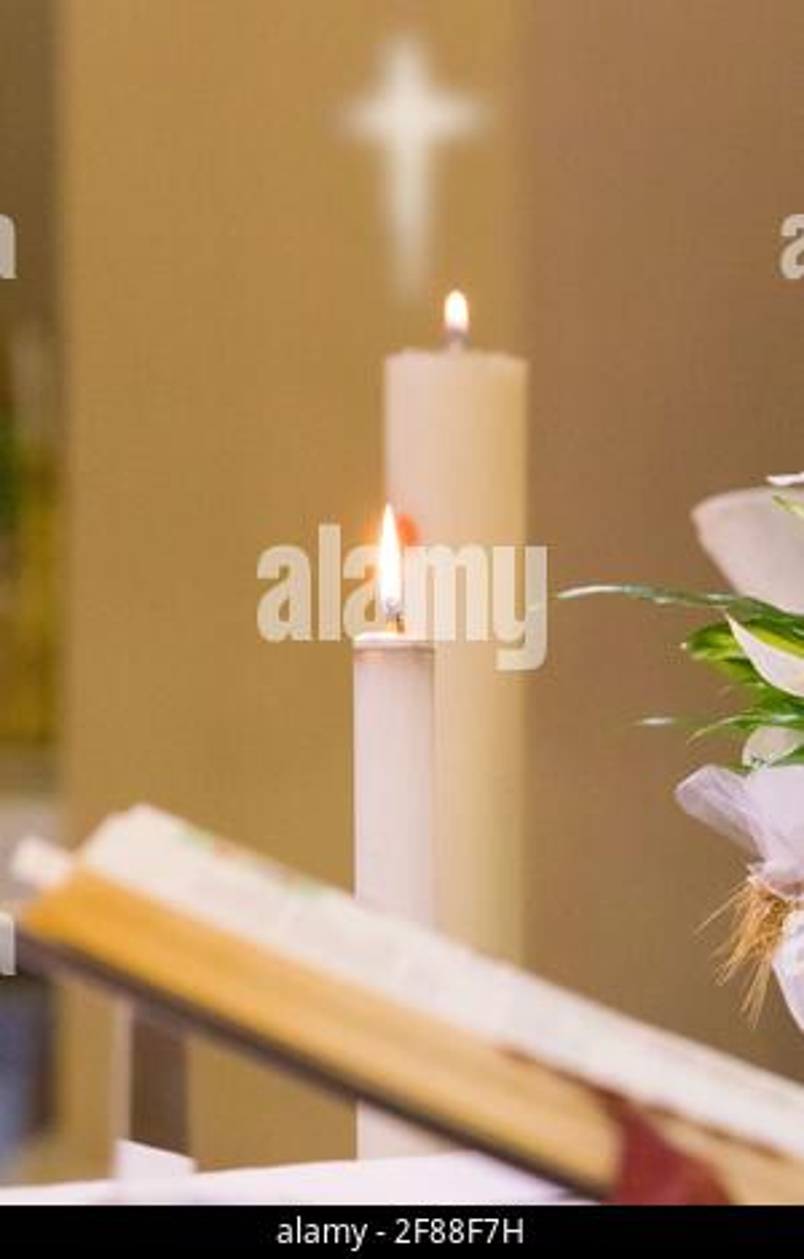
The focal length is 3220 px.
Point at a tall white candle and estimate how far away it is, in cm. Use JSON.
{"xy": [473, 697], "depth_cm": 175.3}
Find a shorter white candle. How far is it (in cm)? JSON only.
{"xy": [392, 794], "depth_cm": 153.9}
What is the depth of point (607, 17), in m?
2.229
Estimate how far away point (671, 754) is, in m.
2.231
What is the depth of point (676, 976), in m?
2.231
